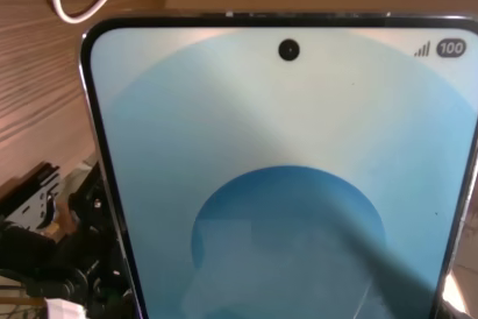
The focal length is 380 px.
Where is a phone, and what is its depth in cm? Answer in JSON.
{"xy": [290, 125], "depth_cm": 6.8}
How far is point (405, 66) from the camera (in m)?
0.06
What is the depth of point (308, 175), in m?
0.07
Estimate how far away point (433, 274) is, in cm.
8.3
